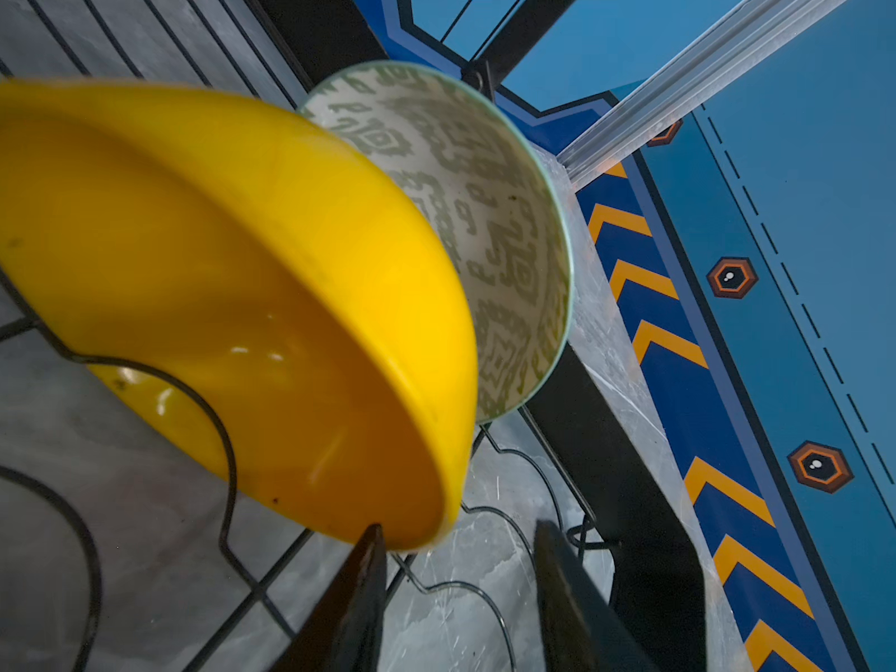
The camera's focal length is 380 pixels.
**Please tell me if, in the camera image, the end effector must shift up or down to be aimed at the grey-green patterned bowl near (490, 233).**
Up.

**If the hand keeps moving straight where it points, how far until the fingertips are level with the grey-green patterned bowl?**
2.6 in.

